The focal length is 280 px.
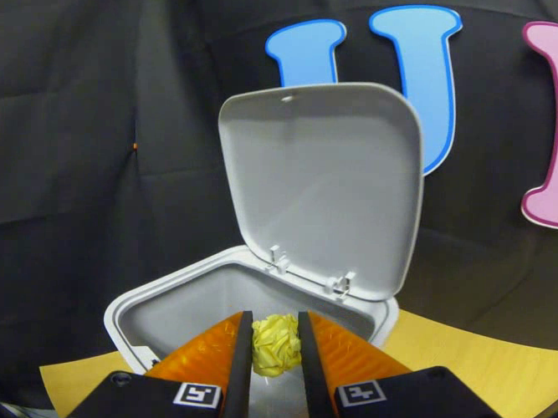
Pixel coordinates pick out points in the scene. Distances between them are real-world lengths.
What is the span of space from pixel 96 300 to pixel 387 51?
3.349ft

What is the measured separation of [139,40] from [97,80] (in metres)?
0.197

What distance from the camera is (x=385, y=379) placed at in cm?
6.4

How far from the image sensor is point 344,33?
0.304 metres

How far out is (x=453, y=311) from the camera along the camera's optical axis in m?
0.386

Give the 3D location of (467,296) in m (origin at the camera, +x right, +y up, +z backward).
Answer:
(0.329, -0.176, -0.354)

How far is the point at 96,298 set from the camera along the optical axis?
660 millimetres

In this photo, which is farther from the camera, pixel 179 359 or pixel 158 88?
pixel 158 88

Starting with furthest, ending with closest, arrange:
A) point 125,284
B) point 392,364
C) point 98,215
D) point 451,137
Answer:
point 125,284 > point 98,215 > point 451,137 > point 392,364

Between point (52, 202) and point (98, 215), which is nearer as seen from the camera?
point (52, 202)

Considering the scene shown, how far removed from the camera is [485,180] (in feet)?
0.891

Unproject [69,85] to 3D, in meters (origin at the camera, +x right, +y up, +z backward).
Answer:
(-0.526, 0.346, -0.437)

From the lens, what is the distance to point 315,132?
0.199m

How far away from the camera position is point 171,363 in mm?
82

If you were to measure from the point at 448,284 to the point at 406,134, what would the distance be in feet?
1.220

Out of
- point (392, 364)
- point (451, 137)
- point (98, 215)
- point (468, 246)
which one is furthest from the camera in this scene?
point (98, 215)

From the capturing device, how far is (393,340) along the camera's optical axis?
410 millimetres

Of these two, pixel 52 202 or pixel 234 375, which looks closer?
pixel 234 375

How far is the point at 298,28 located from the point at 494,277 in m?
0.563

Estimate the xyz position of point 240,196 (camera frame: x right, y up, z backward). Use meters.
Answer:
(-0.044, 0.016, -0.299)

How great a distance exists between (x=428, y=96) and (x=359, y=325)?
32.4 centimetres

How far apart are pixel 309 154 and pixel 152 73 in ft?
2.118

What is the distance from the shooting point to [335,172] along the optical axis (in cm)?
20.6
